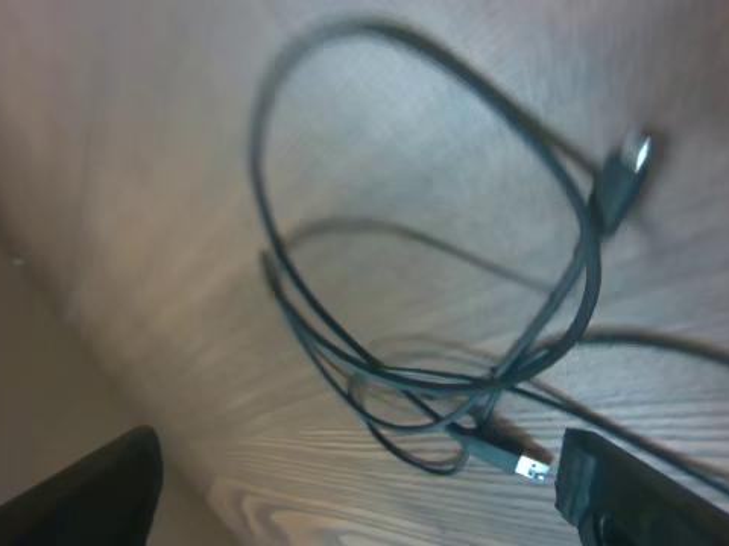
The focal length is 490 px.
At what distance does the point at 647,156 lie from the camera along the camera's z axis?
0.135 metres

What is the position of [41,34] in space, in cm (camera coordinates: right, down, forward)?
(-20.3, -15.1, 30.8)

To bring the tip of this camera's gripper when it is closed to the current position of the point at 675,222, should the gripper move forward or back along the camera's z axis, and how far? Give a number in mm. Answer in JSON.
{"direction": "forward", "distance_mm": 44}

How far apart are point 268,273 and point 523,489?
0.584ft

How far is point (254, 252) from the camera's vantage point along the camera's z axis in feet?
0.932

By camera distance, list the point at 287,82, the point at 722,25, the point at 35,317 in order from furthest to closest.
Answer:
the point at 35,317, the point at 287,82, the point at 722,25

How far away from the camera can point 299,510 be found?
1.537 ft

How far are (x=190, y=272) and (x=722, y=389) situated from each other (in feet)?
1.015

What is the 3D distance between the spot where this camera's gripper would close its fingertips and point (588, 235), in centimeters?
10.5

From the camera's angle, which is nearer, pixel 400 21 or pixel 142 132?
pixel 400 21

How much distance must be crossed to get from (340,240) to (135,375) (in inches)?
17.98

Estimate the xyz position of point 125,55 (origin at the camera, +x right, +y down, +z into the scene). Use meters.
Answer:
(-0.129, -0.118, 0.264)

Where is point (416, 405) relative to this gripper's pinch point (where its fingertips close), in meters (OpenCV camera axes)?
(0.028, 0.036, 0.166)

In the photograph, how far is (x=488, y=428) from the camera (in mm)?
236

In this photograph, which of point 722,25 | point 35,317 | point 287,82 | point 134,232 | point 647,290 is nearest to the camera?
point 722,25

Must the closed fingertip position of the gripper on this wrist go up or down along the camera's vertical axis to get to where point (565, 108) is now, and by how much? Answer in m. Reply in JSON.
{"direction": "up", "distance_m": 0.082}

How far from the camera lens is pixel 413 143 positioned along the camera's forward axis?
0.180m

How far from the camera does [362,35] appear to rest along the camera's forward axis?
0.559 ft

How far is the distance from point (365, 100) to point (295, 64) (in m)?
0.035

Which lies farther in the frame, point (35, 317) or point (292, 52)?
point (35, 317)

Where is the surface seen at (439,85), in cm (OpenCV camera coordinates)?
(2.5, -6.2, 16.2)

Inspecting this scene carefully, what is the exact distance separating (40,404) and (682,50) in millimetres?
727

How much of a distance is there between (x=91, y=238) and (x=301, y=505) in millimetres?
310

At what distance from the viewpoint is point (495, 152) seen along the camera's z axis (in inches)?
6.38

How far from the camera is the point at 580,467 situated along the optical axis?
0.086m

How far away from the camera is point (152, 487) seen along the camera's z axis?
0.297 feet

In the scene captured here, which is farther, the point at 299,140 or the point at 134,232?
the point at 134,232
